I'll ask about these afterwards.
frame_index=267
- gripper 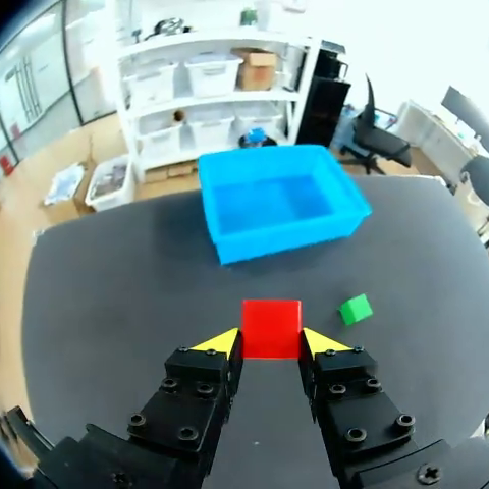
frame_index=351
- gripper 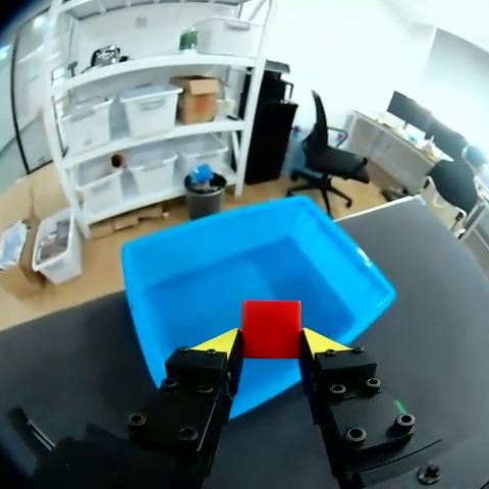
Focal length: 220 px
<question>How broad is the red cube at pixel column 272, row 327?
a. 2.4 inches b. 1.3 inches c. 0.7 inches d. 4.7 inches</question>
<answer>b</answer>
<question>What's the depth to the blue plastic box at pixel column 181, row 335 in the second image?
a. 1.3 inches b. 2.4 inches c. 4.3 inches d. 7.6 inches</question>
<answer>d</answer>
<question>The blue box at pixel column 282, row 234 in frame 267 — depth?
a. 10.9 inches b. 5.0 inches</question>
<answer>a</answer>
